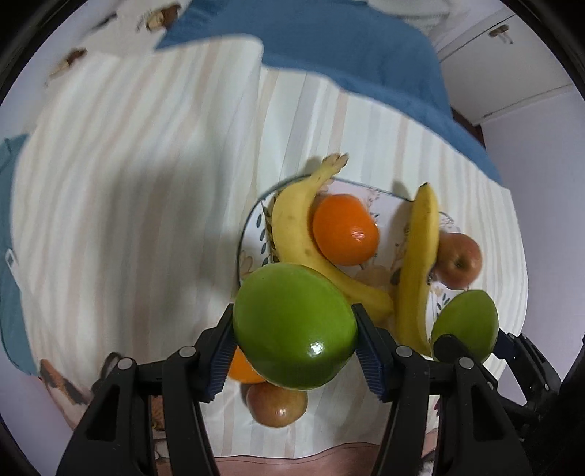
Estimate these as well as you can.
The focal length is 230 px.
Tell me which of pixel [284, 258] and the green apple at [292, 322] sits nearer to the lens. Use a full sentence. -> For pixel [284, 258] versus the green apple at [292, 322], closer to the camera is the green apple at [292, 322].
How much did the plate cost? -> Can't tell from the photo.
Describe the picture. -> A black gripper holds a round green fruit above a striped cloth, with bananas and other fruit on and around a patterned plate.
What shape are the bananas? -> They are long and curved.
Give me the direct distance from the brownish fruit at [276, 406] to pixel [227, 145]. Use a full sentence. -> The 3D distance between the brownish fruit at [276, 406] and pixel [227, 145] comes to 242 millimetres.
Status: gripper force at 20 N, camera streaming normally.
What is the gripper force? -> 20 N
How far does the brownish fruit at [276, 406] lie from the point of view of this shot? Use a full sentence. -> Measured from the camera, the brownish fruit at [276, 406] is 178 millimetres away.
